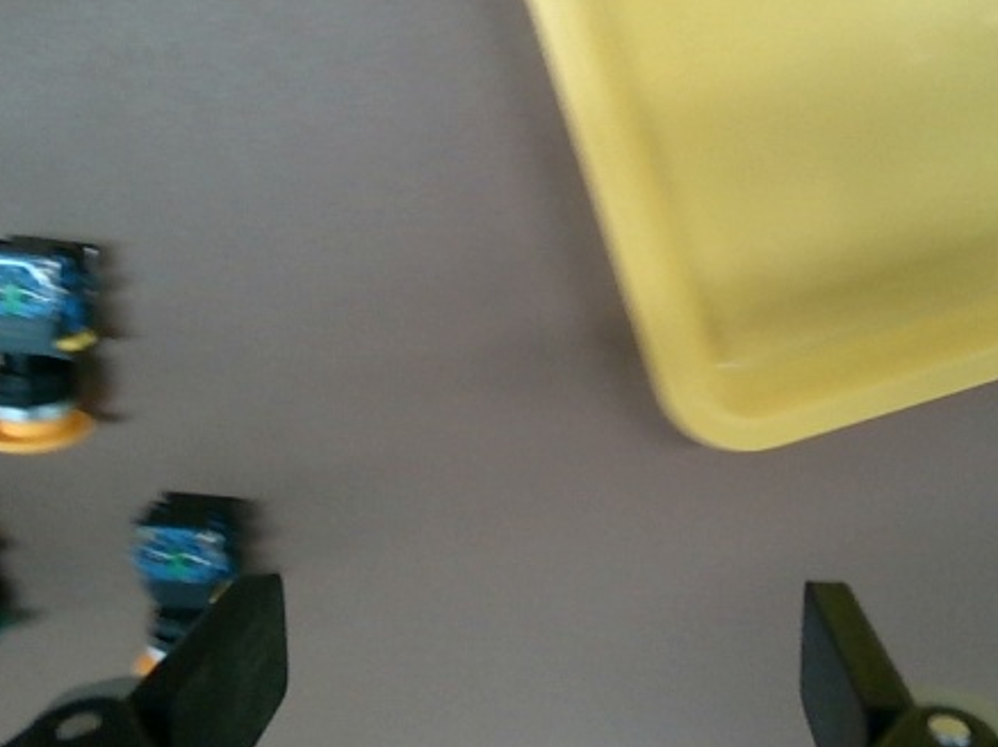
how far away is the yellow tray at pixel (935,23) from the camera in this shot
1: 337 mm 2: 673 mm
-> 1
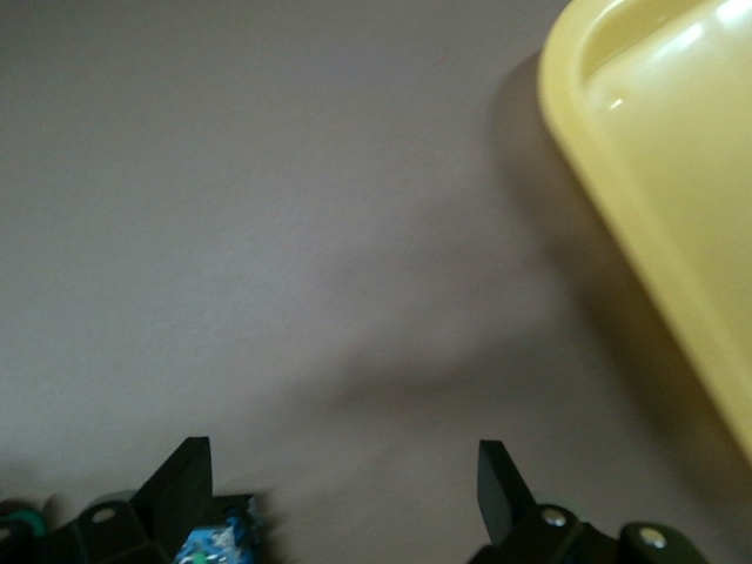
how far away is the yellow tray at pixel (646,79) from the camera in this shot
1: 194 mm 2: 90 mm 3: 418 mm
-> 1
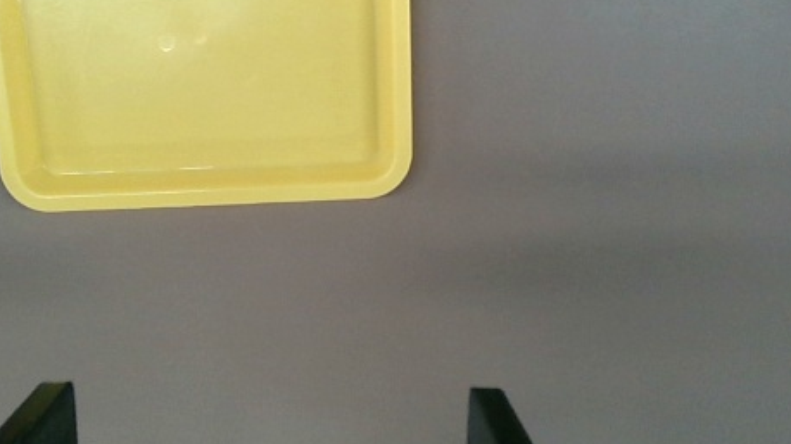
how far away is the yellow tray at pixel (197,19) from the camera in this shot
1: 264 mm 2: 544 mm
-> 2
